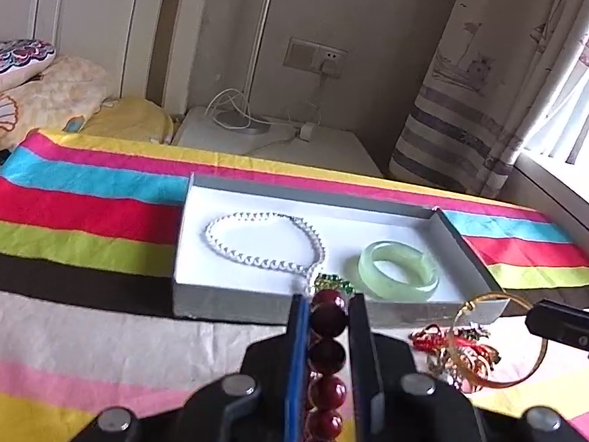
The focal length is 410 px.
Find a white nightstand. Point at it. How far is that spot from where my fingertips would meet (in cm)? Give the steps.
Where the fingertips would meet: at (328, 313), depth ≈ 13.1 cm
White nightstand: at (332, 150), depth ≈ 108.7 cm
Ahead = object depth - fingertip depth = 108.7 - 13.1 = 95.6 cm
Right of the fingertips ≈ 0.9 cm
Down from the fingertips ≈ -18.9 cm
Distance = √(ahead² + right² + down²) = √(95.6² + 0.9² + (-18.9)²) = 97.5 cm
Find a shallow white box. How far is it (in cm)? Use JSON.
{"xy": [204, 289], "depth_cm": 26.2}
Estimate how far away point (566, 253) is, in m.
0.560
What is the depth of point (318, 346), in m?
0.112
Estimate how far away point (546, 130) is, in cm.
80.4
